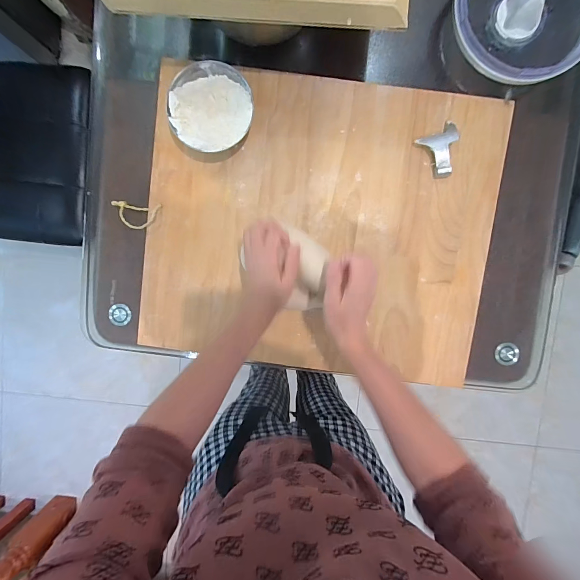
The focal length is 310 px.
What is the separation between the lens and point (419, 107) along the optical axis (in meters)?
0.539

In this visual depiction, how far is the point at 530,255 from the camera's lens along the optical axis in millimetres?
584

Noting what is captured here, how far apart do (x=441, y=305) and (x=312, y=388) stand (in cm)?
40.0

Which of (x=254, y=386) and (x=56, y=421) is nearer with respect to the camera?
(x=254, y=386)

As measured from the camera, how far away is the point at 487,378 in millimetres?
596

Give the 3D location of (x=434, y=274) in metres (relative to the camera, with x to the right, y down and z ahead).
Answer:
(0.259, -0.027, 0.558)

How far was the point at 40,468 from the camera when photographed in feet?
4.402

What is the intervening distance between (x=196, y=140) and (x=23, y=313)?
1.273 m

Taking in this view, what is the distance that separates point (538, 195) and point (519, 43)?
10.25 inches

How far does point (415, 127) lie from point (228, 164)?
334 millimetres

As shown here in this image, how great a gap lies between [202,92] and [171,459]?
539mm

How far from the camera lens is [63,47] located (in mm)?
1230

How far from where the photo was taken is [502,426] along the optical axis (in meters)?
1.337

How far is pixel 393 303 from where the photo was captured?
570 millimetres

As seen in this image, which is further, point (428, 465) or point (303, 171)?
point (303, 171)

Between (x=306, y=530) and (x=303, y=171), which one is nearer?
(x=306, y=530)

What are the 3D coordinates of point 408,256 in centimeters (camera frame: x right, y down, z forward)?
(21.3, -6.1, 56.1)

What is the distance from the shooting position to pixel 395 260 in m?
0.563

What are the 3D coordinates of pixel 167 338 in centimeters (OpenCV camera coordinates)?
(-22.6, 8.9, 57.3)

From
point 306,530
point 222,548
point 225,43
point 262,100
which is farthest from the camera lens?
point 225,43

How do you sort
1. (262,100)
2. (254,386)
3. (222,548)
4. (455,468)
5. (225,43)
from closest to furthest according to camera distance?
(222,548)
(455,468)
(262,100)
(225,43)
(254,386)

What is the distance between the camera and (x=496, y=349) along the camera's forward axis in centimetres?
60.3

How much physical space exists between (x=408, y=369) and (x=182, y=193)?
519 mm
